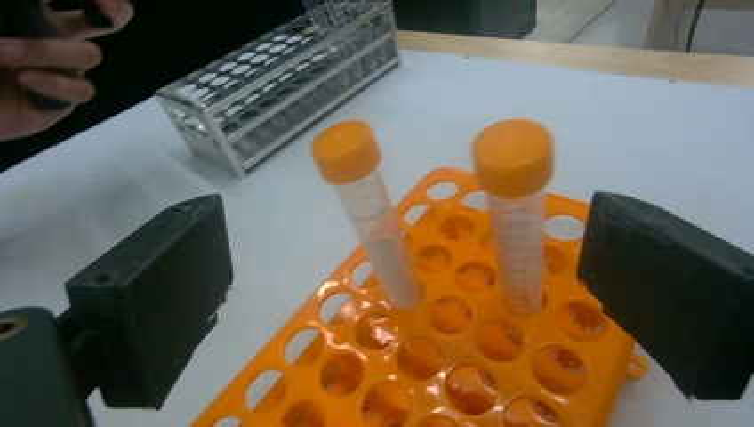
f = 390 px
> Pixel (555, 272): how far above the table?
Approx. 4.7 centimetres
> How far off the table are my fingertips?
Approx. 11.1 centimetres
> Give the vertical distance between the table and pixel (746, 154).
Approx. 0.0 centimetres
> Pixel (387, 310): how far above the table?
Approx. 4.9 centimetres
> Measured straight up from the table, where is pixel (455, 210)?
Approx. 4.9 centimetres
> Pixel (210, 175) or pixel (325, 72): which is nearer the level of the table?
Pixel (210, 175)
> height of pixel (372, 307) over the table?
Approx. 4.8 centimetres
